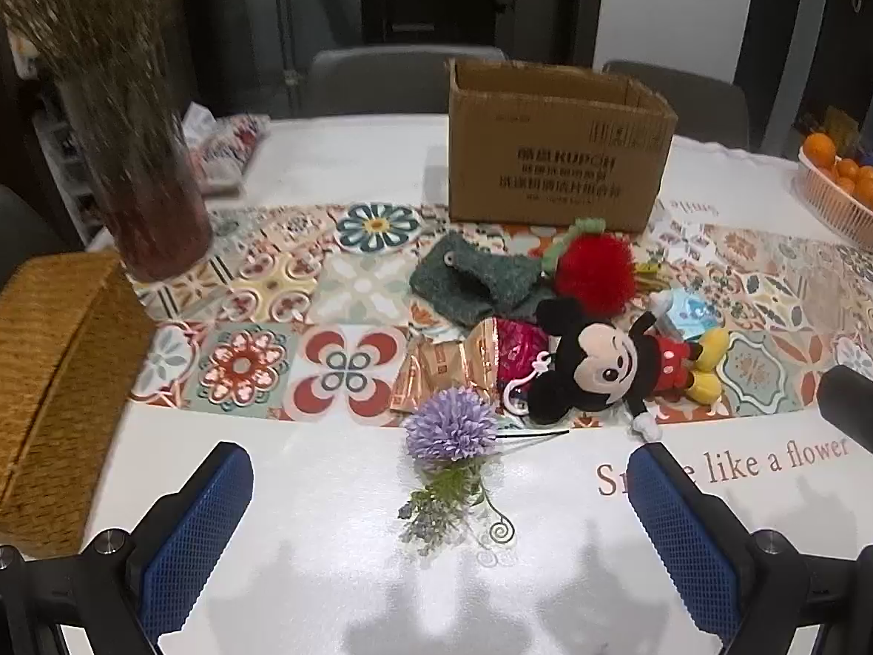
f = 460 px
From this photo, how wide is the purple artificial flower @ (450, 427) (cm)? Best guess: 5.5 centimetres.
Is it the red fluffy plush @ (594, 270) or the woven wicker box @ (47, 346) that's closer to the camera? The woven wicker box, it seems.
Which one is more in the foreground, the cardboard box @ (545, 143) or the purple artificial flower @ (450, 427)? The purple artificial flower, it seems.
